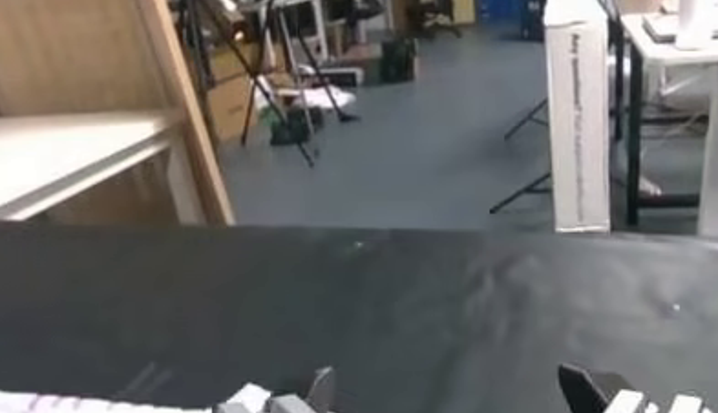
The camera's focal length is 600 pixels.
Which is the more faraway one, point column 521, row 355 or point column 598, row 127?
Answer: Point column 598, row 127
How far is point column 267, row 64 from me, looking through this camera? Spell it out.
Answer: Four hundred fifty-three centimetres
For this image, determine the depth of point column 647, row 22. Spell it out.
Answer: One hundred thirty-three centimetres
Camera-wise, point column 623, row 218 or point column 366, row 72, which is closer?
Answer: Point column 623, row 218
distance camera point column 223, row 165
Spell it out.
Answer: Three hundred seventy-two centimetres
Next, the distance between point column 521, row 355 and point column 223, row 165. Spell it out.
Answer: Three hundred forty-seven centimetres
